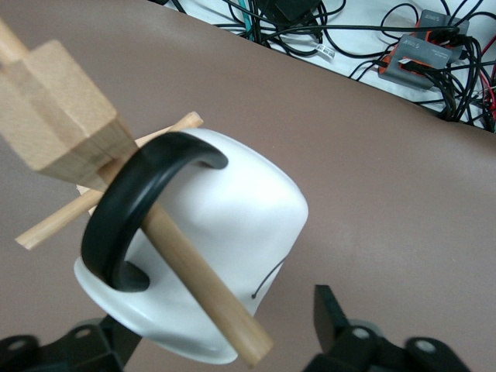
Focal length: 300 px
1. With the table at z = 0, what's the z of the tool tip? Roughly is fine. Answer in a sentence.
The drop is 26 centimeters.
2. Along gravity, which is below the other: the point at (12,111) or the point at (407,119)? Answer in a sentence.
The point at (407,119) is lower.
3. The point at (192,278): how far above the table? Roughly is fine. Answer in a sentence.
Its height is 33 centimeters.
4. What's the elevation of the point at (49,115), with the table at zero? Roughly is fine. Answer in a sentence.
Its height is 34 centimeters.
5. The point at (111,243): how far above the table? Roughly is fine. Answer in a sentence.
Its height is 33 centimeters.
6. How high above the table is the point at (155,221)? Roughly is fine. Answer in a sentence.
Its height is 32 centimeters.
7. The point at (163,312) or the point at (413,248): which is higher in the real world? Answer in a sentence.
It's the point at (163,312).
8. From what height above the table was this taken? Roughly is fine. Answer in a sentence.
It's 42 centimeters up.
